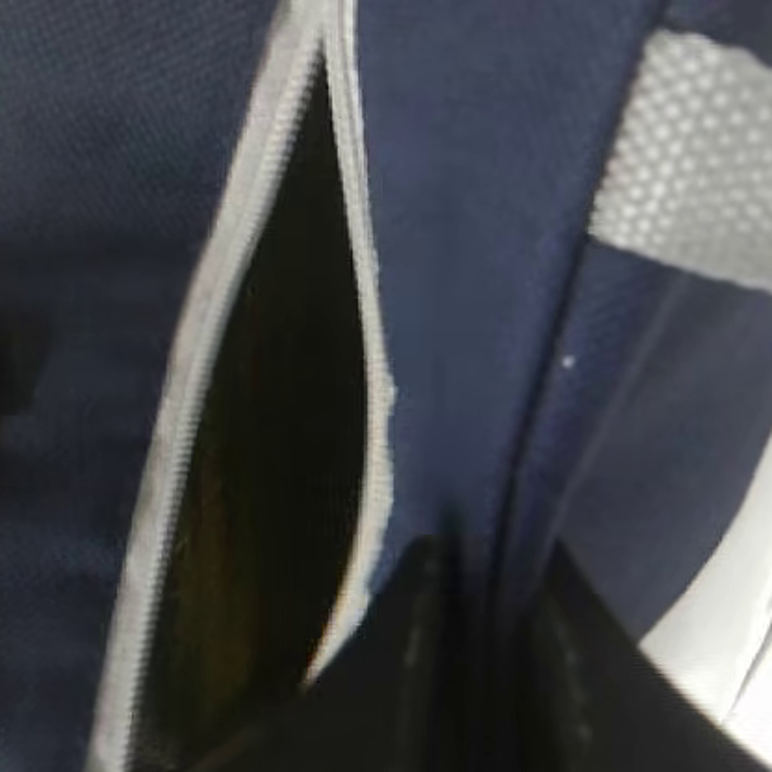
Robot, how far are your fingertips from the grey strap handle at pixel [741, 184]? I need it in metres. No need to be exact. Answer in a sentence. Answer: The gap between the jaw tips and the grey strap handle at pixel [741, 184] is about 0.06 m.
